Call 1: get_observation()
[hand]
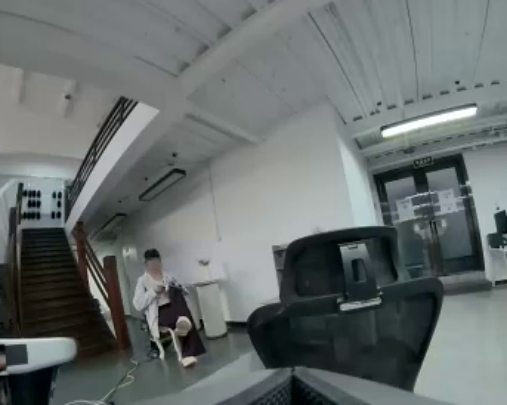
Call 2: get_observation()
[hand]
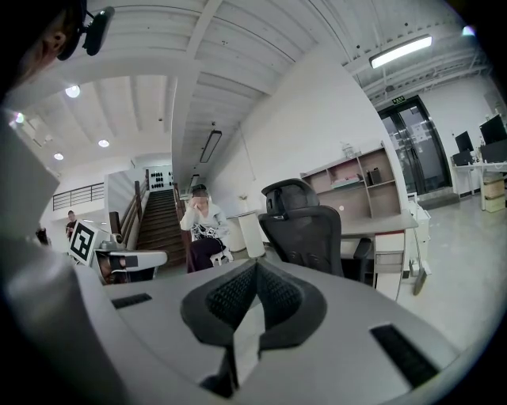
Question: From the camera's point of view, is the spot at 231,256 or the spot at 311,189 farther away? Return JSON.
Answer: {"answer": "spot at 231,256"}

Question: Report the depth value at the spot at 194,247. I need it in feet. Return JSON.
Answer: {"answer_ft": 4}

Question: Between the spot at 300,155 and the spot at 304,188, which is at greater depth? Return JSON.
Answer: {"answer": "spot at 300,155"}

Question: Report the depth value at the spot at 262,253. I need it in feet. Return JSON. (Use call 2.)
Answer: {"answer_ft": 7}

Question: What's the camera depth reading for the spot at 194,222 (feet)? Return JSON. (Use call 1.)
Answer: {"answer_ft": 12}

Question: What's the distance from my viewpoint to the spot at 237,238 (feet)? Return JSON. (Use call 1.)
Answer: {"answer_ft": 10}

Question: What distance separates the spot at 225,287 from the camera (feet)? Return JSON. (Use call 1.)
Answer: {"answer_ft": 10}

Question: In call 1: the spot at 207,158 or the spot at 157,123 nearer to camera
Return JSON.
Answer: {"answer": "spot at 157,123"}

